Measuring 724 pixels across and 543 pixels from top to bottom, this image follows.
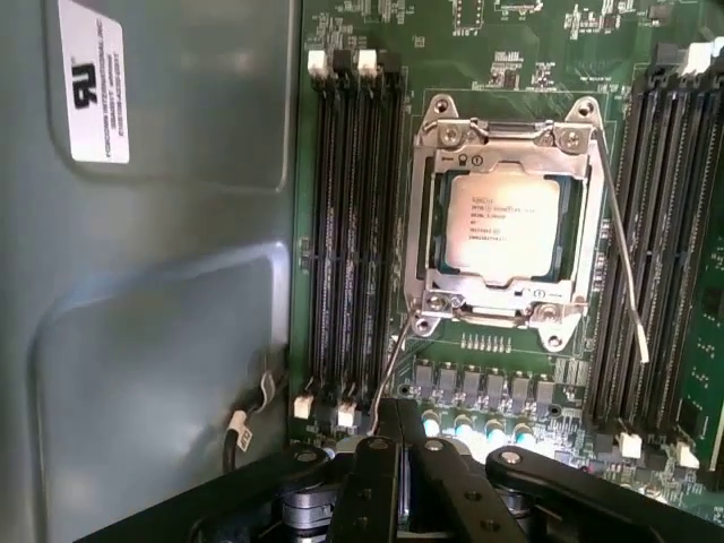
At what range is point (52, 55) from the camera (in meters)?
0.083

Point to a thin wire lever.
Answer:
[621,242]

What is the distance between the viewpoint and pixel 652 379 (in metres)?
0.180

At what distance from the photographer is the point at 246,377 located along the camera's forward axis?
0.612ft

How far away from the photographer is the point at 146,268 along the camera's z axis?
0.380ft

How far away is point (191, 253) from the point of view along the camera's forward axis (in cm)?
13.5

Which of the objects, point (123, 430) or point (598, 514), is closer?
point (598, 514)

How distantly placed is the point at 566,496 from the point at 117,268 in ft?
0.367

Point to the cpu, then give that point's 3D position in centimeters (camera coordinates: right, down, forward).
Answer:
[503,226], at (5.7, -2.0, 17.9)

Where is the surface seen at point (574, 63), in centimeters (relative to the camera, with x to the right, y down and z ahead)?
(8.2, -8.3, 17.2)

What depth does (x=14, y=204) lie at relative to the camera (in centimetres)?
7.8

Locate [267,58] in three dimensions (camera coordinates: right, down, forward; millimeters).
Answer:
(-36, -84, 170)

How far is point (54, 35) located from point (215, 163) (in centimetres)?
6.1

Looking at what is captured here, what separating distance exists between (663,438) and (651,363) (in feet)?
0.095

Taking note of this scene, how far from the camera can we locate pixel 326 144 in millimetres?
194

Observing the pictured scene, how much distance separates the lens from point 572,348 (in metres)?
0.188

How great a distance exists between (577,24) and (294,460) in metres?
0.183

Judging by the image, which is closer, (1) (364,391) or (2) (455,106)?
(2) (455,106)

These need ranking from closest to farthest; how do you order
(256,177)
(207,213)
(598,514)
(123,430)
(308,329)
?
(598,514), (123,430), (207,213), (256,177), (308,329)
